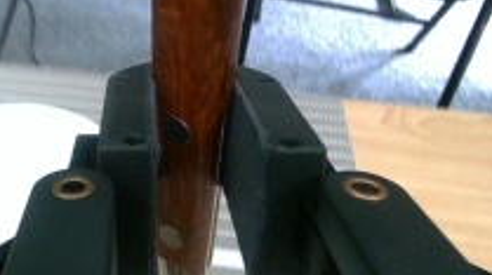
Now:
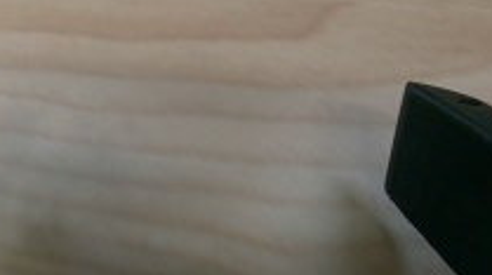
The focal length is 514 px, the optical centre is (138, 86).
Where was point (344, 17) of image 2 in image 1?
out of view
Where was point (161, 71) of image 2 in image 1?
out of view
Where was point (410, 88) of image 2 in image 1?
on the gripper
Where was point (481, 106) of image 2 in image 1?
on the gripper
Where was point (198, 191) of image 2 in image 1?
out of view
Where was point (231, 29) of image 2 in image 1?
out of view
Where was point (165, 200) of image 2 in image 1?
out of view
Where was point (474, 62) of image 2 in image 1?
out of view
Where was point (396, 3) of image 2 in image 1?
out of view
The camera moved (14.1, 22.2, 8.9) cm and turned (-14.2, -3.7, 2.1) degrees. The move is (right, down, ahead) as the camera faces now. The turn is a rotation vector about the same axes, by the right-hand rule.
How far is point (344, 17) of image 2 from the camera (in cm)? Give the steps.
In image 1: out of view, so can't triangulate
Depth by eye ≈ 13.2 cm
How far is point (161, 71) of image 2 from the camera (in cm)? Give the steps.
In image 1: out of view, so can't triangulate
Depth by eye ≈ 12.8 cm
